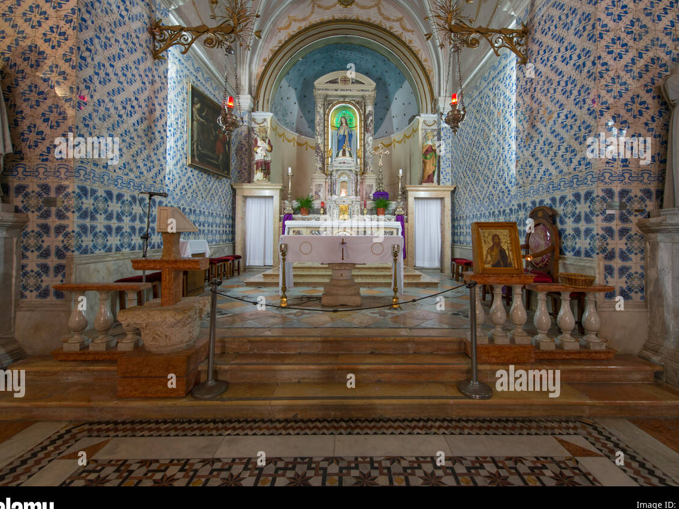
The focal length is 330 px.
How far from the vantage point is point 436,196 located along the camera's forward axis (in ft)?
33.4

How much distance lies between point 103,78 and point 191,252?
10.5 feet

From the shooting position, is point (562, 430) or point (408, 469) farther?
point (562, 430)

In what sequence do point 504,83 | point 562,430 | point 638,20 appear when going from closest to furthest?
point 562,430, point 638,20, point 504,83

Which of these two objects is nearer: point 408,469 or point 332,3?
point 408,469

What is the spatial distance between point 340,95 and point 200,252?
7.66 m

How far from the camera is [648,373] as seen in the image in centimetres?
325

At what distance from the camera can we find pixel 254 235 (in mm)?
10341

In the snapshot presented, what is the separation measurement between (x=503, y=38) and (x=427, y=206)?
18.8ft

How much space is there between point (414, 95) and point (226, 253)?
807 centimetres

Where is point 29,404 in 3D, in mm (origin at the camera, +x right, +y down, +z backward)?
(-2625, 1276, -2921)

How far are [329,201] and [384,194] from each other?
5.92 feet

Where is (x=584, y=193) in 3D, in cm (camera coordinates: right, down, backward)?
(302, -75, -396)

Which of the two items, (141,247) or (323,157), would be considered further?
(323,157)

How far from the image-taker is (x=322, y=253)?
5194 mm

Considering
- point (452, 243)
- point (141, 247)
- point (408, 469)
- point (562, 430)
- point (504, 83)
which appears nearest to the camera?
point (408, 469)

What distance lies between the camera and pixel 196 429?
106 inches

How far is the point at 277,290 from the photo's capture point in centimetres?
644

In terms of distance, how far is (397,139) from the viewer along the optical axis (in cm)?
1239

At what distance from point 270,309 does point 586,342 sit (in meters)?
3.95

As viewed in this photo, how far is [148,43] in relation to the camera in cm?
522

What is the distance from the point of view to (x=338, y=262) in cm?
523

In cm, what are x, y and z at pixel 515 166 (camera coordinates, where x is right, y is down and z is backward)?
(319, -160, -587)
